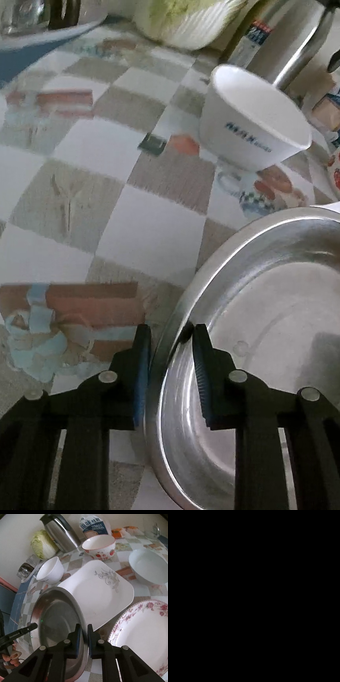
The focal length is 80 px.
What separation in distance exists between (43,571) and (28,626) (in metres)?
0.233

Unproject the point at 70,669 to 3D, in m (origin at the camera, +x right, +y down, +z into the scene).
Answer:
(-0.025, 0.133, 0.102)

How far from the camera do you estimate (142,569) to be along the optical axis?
0.154 m

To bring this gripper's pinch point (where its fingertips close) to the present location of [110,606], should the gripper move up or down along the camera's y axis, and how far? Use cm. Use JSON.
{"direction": "up", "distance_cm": 3.1}

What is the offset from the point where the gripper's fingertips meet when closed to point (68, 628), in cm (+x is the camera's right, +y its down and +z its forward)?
(-3.2, 1.6, 2.7)

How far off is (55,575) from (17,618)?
1.264 ft

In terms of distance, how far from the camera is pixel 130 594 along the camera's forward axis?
13.5cm

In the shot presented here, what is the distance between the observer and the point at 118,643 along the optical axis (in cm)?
12.5

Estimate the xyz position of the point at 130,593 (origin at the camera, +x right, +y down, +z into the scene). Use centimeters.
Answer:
(9.0, -1.0, 13.6)

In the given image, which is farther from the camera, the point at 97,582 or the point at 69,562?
the point at 69,562

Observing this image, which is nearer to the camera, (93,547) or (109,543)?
(109,543)

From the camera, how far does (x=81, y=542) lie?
0.381 metres

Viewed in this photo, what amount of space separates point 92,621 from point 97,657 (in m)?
0.101

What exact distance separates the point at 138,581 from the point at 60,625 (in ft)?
0.724

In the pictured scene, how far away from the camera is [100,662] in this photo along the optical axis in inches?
4.95

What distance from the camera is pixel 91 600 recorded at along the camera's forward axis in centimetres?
19.3

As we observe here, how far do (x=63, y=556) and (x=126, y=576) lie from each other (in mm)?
341

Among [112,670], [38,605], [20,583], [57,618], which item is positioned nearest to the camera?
[112,670]

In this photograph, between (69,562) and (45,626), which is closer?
(45,626)

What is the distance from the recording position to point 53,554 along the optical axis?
0.417 metres

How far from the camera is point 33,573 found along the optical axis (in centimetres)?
47.9

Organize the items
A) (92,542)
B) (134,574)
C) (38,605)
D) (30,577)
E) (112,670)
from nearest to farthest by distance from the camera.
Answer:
1. (112,670)
2. (134,574)
3. (38,605)
4. (92,542)
5. (30,577)

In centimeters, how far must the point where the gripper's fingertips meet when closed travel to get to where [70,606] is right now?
5.1

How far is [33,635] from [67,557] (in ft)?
1.193

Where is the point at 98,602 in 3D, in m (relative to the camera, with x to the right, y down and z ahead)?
(0.034, 0.010, 0.183)

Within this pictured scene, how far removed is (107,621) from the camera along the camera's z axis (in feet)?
0.441

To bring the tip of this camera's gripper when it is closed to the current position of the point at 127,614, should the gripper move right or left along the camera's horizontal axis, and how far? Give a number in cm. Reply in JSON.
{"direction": "right", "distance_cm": 8.3}
